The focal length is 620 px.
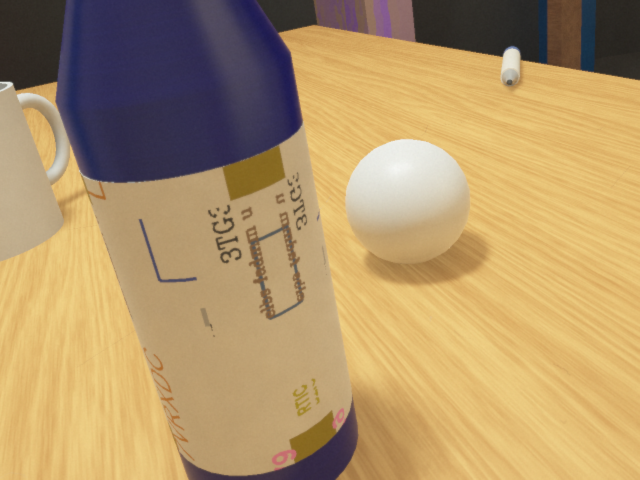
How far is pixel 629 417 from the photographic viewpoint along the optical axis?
0.187m

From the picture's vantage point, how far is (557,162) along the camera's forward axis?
37.3 cm

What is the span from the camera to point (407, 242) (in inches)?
10.41

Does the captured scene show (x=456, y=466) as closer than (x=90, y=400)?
Yes

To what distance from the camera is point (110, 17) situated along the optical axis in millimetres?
126

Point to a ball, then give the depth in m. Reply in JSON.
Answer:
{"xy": [407, 201], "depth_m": 0.258}

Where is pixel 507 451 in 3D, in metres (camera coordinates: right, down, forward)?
(0.055, 0.062, 0.183)

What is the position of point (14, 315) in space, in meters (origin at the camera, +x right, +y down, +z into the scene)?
(-0.153, 0.038, 0.311)

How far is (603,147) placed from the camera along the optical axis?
1.255 ft

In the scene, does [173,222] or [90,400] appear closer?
[173,222]

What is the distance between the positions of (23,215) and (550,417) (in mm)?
322

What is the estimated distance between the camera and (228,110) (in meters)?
0.131

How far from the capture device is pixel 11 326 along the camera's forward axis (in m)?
0.301

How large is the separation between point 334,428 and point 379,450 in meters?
0.022

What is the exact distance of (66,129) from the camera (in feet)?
0.466

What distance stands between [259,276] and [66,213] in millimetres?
333

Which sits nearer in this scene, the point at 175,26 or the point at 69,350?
the point at 175,26

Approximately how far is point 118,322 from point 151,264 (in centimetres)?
15.7
